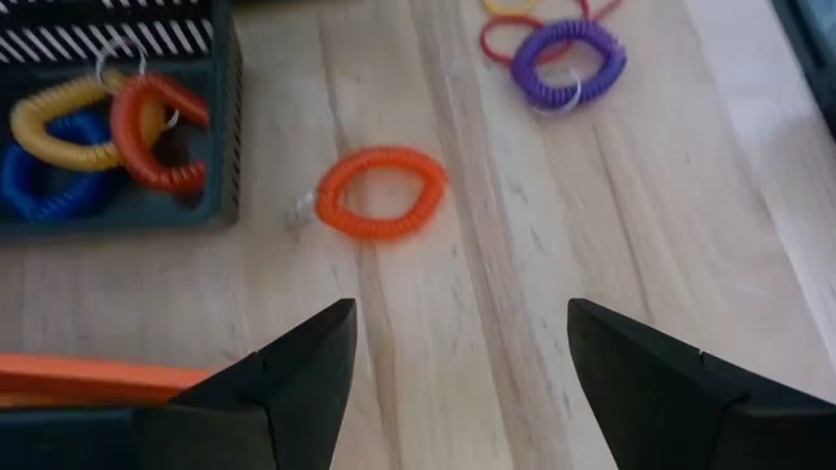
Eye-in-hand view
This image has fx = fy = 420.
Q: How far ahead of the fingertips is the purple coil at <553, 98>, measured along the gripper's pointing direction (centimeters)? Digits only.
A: 10.8
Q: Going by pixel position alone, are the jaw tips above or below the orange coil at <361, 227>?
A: Below.
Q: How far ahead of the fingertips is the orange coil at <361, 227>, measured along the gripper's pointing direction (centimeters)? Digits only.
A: 7.4
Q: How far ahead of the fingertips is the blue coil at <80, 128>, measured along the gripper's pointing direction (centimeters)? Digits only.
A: 9.3
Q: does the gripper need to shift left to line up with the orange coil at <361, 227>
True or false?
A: True.
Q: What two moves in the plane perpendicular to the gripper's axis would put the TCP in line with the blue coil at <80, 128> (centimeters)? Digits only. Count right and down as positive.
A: -16.1, -3.8
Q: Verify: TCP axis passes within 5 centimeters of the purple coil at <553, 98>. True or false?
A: False.
